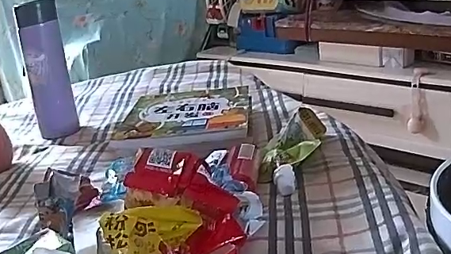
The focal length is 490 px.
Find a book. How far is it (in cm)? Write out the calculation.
Pixel: (189, 119)
Endpoints: (116, 125), (249, 114)
Size in the image = sqrt((249 - 116)^2 + (125 - 114)^2) = 133 px
Real size: about 16.4 cm
Distance from the camera = focal length * real size / size in the image = 490 * 16.4 / 133 = 60.4 cm
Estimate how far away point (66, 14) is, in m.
1.83
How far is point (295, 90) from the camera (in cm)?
161.9
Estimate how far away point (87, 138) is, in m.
0.63
